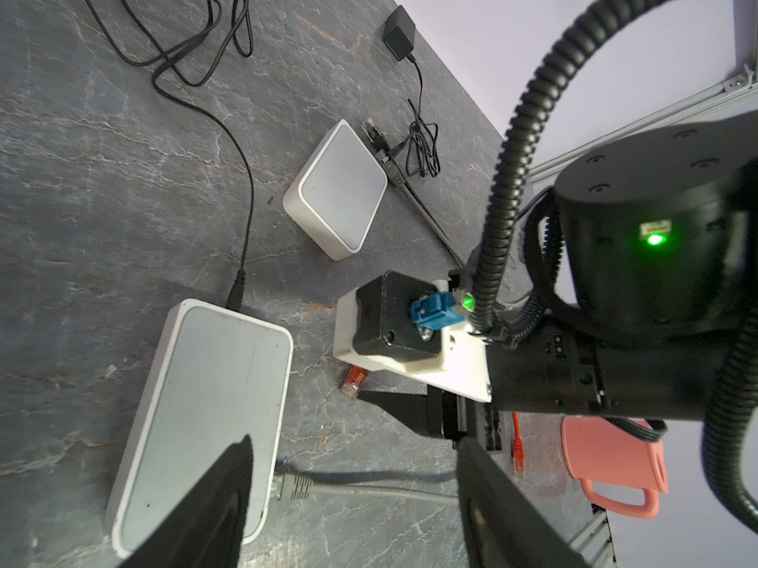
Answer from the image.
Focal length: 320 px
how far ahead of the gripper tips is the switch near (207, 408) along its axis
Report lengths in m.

0.06 m

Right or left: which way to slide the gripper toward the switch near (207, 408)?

left

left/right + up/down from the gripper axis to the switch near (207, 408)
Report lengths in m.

0.07 m left and 0.04 m down

